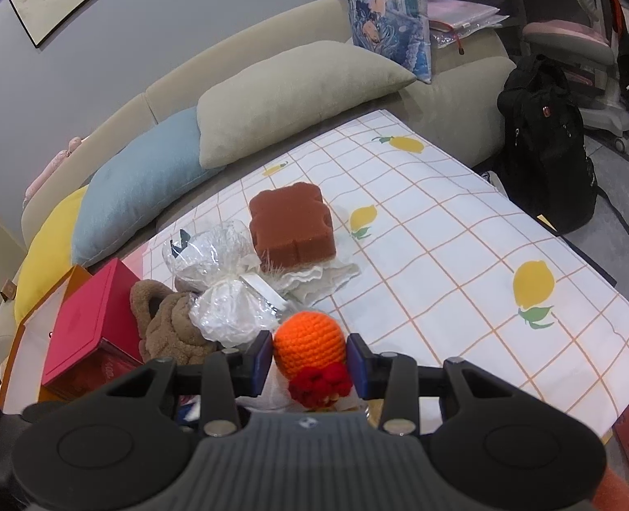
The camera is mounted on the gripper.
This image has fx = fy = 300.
How far away from the viewer does the orange crochet toy near [309, 343] sit?
1) 13.2 centimetres
2) 21.7 centimetres
Answer: 1)
Of the black backpack near [548, 156] and the spot at pixel [375, 281], which one is farther from the camera?
1) the black backpack near [548, 156]
2) the spot at pixel [375, 281]
Answer: 1)
Judging from the image, how far is the orange crochet toy near [309, 343] from the lemon-print sheet near [438, 237]?
1) 19.6 centimetres
2) 11.1 centimetres
Answer: 1)
What depth would a depth sensor at the camera report for the lemon-print sheet near [438, 237]?
1) 13.8 centimetres
2) 27.6 centimetres
Answer: 2)
Quick one: the brown sponge block near [293, 221] nearer the lens than the spot at pixel [448, 120]?
1) No
2) Yes
Answer: 2)
